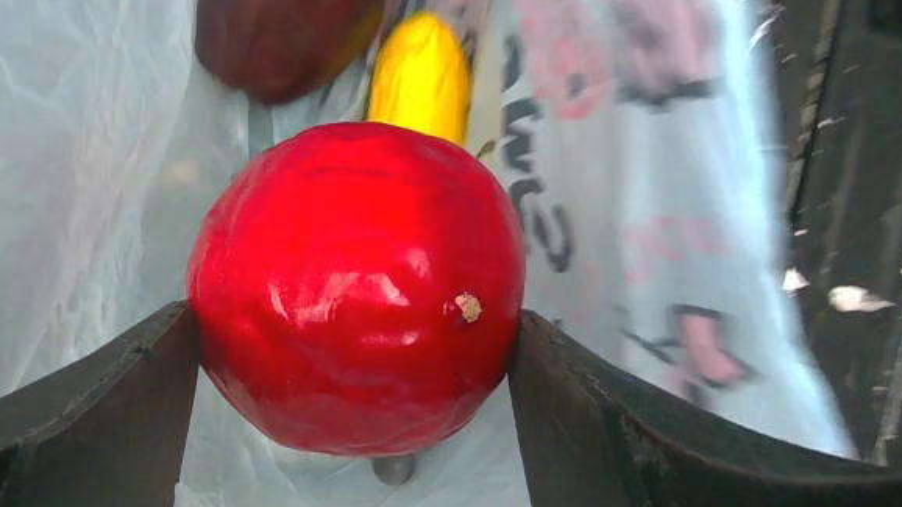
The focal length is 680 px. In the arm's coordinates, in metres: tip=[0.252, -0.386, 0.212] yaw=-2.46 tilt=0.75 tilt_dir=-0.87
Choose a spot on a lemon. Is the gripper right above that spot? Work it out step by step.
Lemon: pixel (422, 78)
Where the gripper would land: (351, 322)
Error right in the picture: about 0.024 m
Error up in the picture: about 0.067 m
Picture right, in the arm's axes = (cos(yaw), sin(yaw)) = (cos(-2.46), sin(-2.46)) = (-0.777, -0.630)
Picture up, in the arm's axes = (-sin(yaw), cos(yaw)) = (0.630, -0.777)
Move = error right * picture right + error up * picture up = 0.024 * (-0.777, -0.630) + 0.067 * (0.630, -0.777) = (0.024, -0.067) m
New position = tip + move = (0.252, -0.386) + (0.024, -0.067) = (0.276, -0.453) m
Distance to move = sqrt(0.024^2 + (-0.067)^2) = 0.071 m
Lined up (within 0.02 m)? 0.071 >= 0.02, so no
